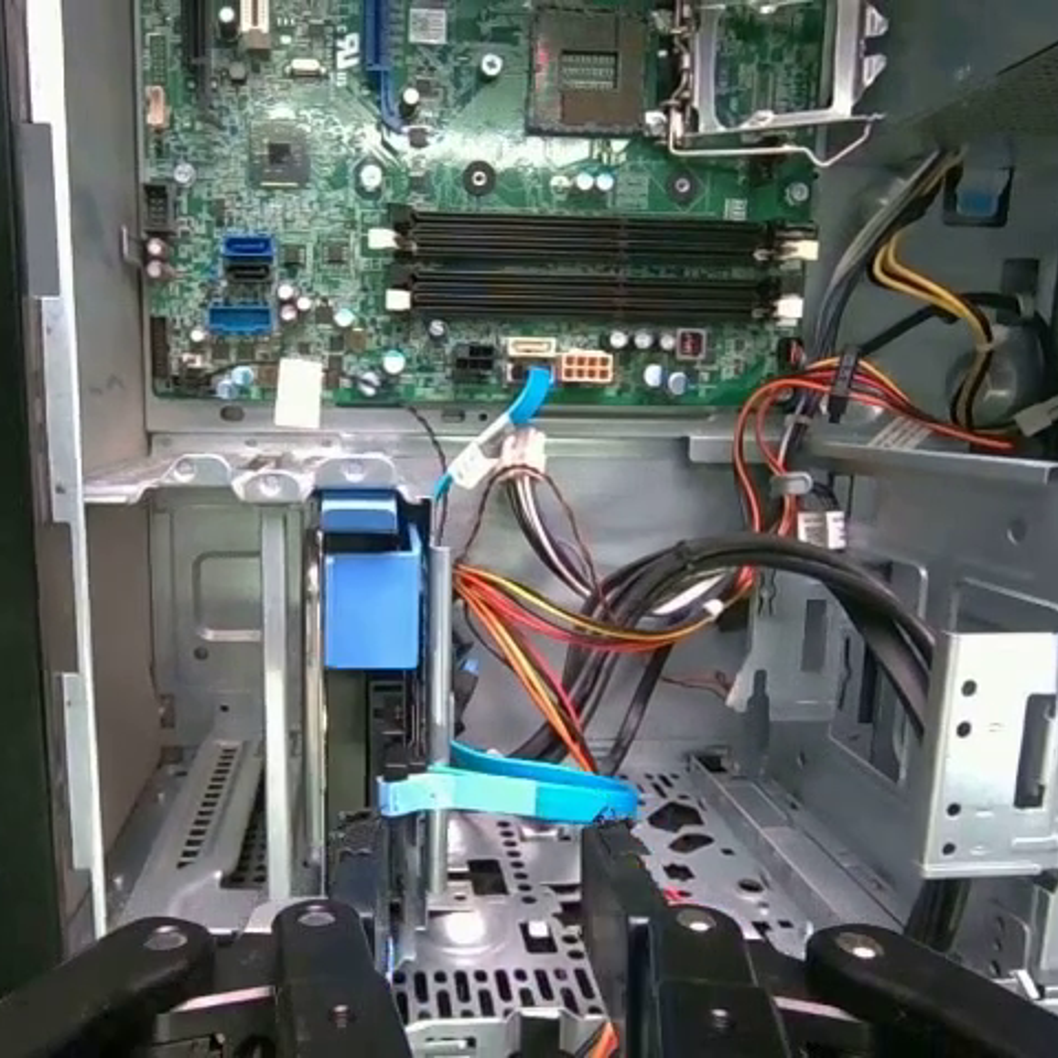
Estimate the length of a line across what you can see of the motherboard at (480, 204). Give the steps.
Real span ≈ 24.5 cm
Endpoints: (142, 204), (810, 204)
Apparent span = 810 − 142 = 668 px
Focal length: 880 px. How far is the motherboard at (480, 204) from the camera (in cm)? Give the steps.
Depth = focal length × real span ÷ apparent span = 880 × 24.5 ÷ 668 = 32.3 cm
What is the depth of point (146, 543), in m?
0.344
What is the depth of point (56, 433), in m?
0.175
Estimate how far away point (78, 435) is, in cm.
17.6
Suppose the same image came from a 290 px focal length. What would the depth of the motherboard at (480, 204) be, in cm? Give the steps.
Depth = focal length × real span ÷ apparent span = 290 × 24.5 ÷ 668 = 10.6 cm
